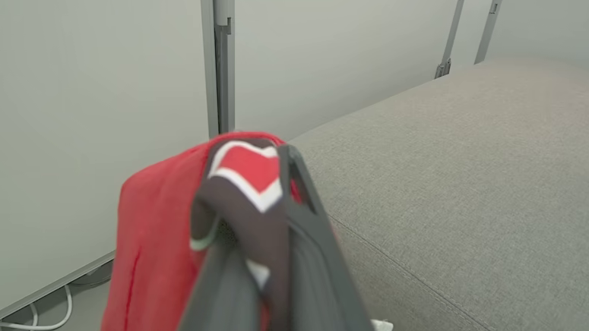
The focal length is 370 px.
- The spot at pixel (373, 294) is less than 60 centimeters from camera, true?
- Yes
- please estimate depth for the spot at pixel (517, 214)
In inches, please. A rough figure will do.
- Approx. 18 inches
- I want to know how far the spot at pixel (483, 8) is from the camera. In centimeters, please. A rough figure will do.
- Approx. 132 centimeters
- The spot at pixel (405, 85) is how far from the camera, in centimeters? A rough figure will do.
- Approx. 135 centimeters
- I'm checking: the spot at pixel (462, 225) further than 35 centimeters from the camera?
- Yes
